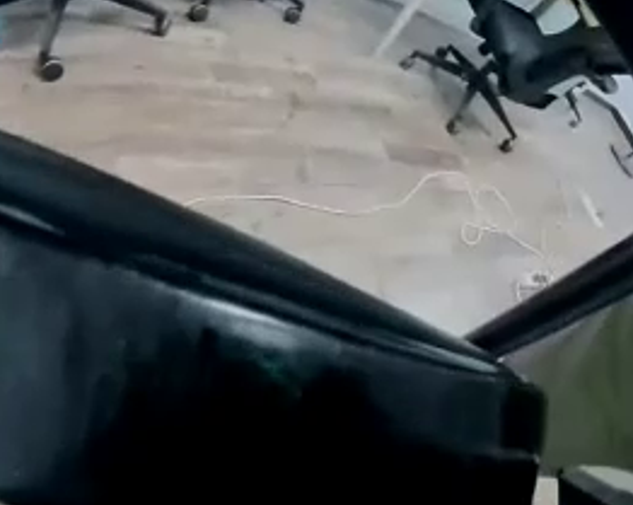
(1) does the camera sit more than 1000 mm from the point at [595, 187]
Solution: yes
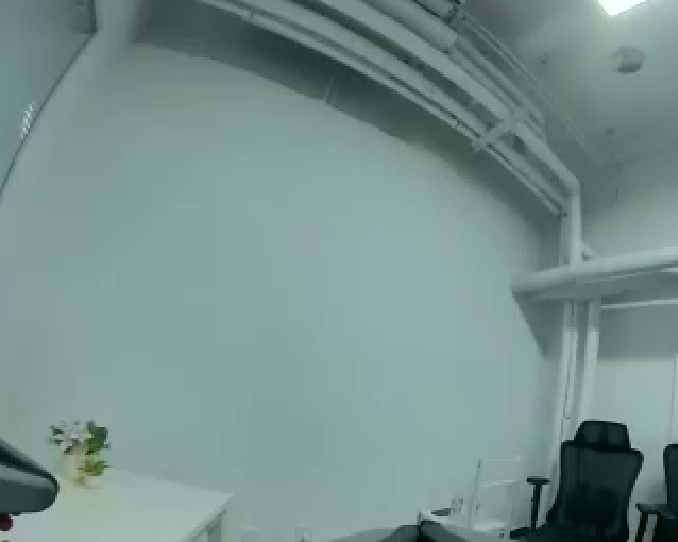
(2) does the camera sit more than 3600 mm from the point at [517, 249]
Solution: no
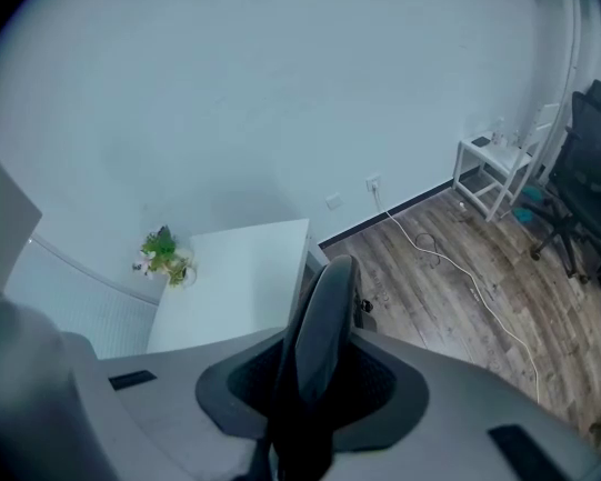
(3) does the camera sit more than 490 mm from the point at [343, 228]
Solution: yes
